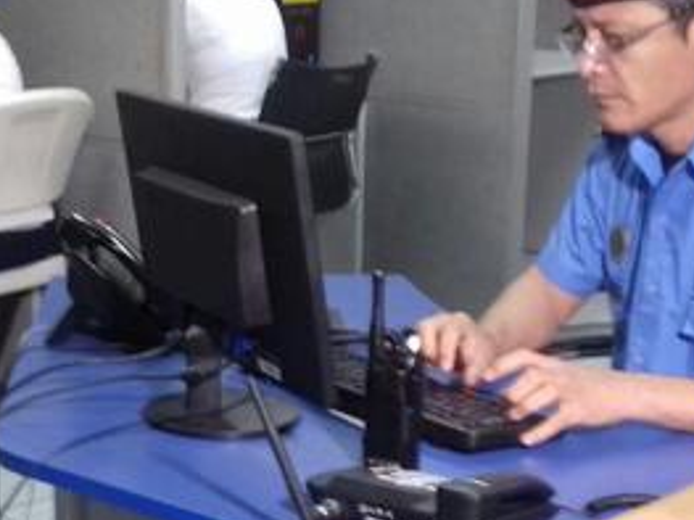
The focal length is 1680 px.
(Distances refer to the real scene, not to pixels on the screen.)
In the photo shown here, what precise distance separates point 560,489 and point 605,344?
2.91 ft

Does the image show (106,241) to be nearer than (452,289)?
Yes

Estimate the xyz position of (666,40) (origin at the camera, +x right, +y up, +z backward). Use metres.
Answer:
(0.38, 0.26, -2.07)

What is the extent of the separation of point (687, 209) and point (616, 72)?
0.21 meters

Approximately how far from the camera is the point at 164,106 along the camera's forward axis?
5.68 ft

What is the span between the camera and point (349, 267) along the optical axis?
5137 mm

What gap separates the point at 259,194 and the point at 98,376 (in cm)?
51

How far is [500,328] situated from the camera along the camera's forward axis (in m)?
2.42

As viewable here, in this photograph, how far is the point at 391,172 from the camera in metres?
5.24

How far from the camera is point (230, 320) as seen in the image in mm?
1655

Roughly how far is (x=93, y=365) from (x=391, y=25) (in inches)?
126

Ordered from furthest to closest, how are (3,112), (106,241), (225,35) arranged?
1. (225,35)
2. (3,112)
3. (106,241)

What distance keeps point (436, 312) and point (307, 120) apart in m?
2.19

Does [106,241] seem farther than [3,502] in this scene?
No

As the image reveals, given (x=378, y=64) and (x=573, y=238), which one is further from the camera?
(x=378, y=64)

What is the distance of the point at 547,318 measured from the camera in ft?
8.03

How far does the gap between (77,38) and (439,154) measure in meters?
1.40

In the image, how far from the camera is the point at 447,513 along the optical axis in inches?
58.1

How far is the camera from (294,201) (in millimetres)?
1555

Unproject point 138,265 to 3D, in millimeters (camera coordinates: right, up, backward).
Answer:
(-253, -6, -2033)

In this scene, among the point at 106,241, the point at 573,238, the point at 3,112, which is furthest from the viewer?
the point at 3,112

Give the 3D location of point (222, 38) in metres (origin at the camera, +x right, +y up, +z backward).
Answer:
(-0.32, 0.58, -4.41)

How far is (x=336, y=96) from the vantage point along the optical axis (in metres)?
4.40
